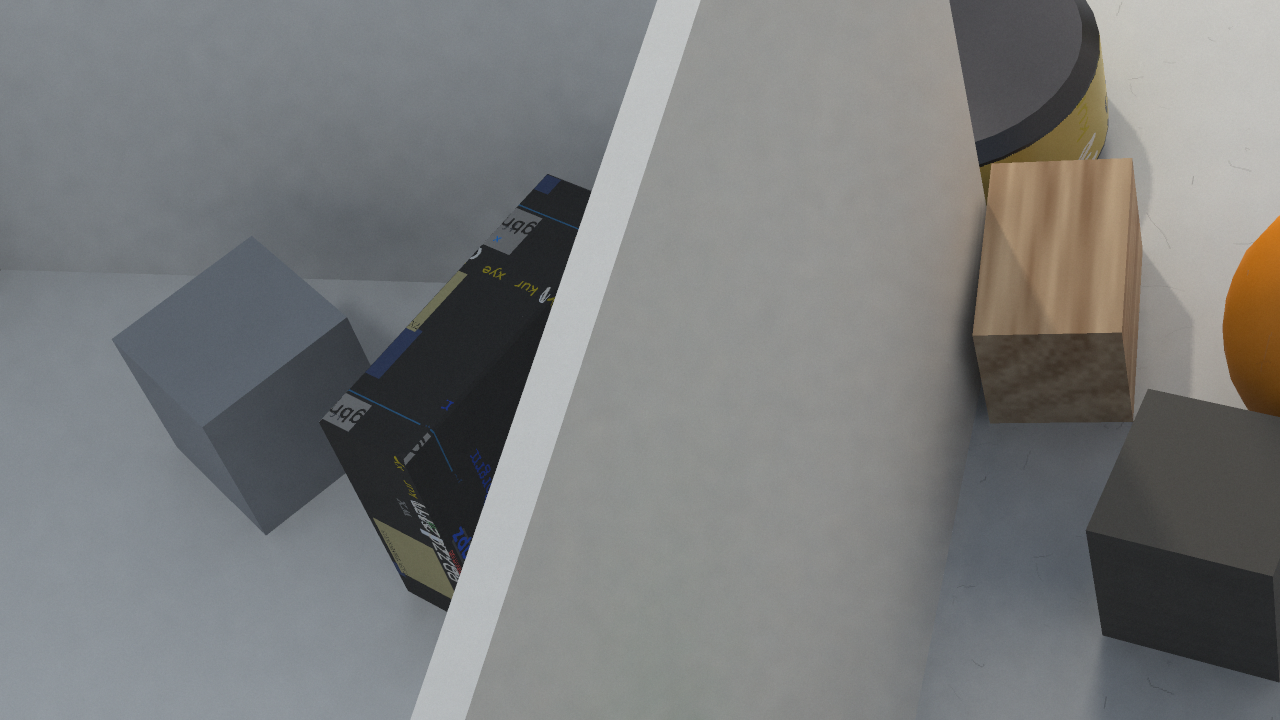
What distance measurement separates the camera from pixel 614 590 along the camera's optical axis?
344 millimetres

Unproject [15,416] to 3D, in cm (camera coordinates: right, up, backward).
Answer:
(-17.2, -1.6, -66.2)

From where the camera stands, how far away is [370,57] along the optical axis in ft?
1.944

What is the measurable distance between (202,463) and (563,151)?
0.406 ft

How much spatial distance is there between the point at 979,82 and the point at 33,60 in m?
0.244

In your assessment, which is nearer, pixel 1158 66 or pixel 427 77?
pixel 427 77

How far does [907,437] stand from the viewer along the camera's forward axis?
51.8cm

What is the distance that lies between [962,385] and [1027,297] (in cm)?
2.6

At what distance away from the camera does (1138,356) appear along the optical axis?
58.8 cm

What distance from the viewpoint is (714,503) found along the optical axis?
388 mm

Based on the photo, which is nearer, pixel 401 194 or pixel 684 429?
pixel 684 429

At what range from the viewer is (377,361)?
0.547m

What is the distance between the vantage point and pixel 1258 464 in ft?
1.674

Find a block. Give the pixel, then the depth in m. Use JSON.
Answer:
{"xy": [1059, 292], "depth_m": 0.563}

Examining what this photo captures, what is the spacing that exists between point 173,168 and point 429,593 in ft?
0.482

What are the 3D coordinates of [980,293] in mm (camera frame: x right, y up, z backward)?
(81, 16, -569)

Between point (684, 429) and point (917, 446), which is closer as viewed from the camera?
point (684, 429)

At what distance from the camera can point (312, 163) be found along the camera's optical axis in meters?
0.630
